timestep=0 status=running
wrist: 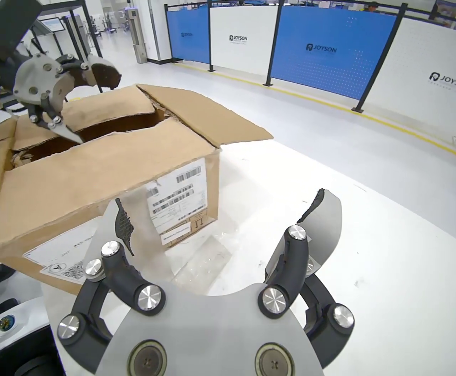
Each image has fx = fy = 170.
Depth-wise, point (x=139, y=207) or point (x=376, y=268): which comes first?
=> Point (x=139, y=207).
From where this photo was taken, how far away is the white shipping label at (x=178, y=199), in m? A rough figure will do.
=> 0.2 m.
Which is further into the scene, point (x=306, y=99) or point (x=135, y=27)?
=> Point (x=135, y=27).
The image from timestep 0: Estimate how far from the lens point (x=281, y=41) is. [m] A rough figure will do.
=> 2.4 m.
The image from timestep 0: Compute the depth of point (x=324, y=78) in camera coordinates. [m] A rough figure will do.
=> 2.2 m.
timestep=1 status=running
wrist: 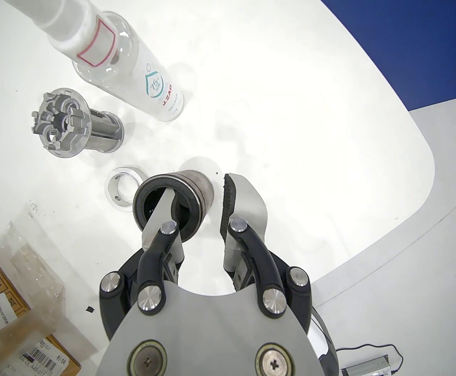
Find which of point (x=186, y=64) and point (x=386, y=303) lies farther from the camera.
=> Point (x=386, y=303).
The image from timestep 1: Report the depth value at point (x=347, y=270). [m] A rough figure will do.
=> 0.8 m.
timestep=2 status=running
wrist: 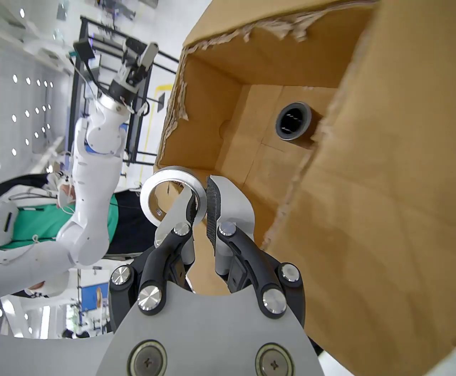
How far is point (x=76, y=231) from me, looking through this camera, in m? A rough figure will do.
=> 0.4 m.
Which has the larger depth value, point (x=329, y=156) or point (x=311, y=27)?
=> Point (x=311, y=27).
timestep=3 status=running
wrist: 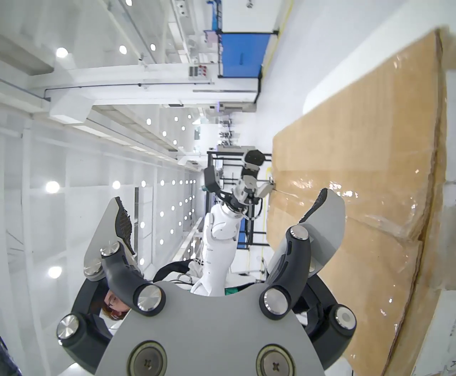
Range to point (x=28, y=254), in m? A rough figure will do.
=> 2.8 m.
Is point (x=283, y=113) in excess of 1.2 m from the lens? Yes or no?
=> Yes.
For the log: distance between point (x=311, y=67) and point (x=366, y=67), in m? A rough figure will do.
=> 1.9 m.
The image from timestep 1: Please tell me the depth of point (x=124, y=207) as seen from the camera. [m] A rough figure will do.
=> 0.2 m.
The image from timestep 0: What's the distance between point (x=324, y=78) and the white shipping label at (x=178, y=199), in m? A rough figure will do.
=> 2.9 m.
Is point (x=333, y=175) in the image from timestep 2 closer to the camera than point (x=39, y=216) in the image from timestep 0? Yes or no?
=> Yes.
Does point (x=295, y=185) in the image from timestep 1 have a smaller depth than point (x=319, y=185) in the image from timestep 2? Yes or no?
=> No.
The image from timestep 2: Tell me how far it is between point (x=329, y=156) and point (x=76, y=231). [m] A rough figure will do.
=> 0.6 m.
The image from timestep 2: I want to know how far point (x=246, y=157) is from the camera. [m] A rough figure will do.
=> 0.4 m.
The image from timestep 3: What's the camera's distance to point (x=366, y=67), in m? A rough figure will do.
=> 0.3 m.
